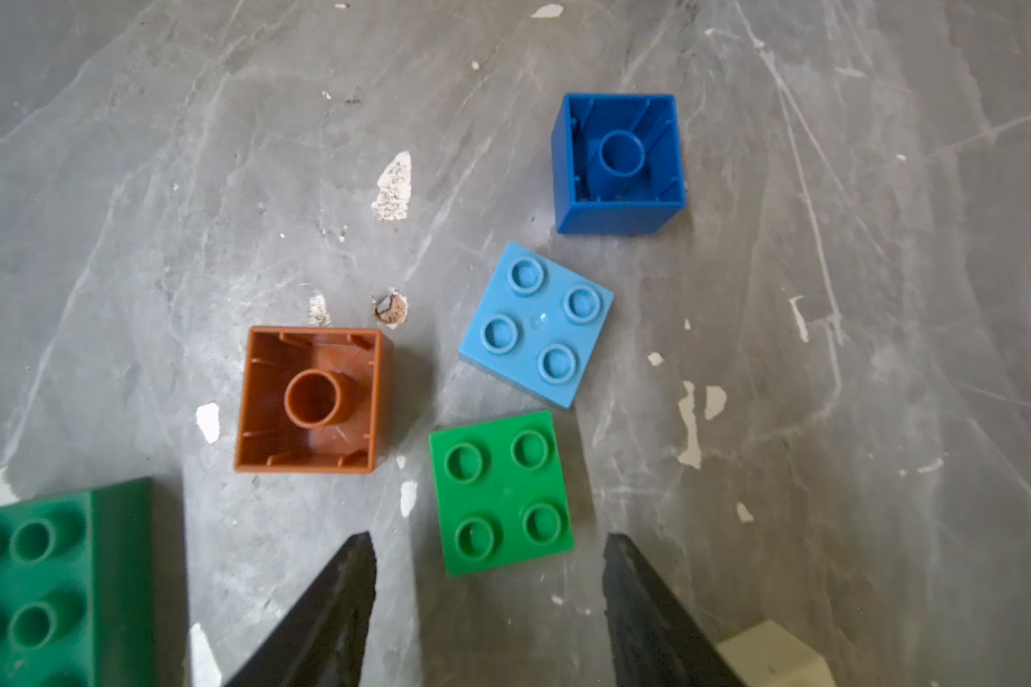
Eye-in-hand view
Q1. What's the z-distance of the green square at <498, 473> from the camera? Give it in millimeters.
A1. The camera is 106 mm from the green square at <498, 473>.

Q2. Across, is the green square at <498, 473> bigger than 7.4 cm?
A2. No.

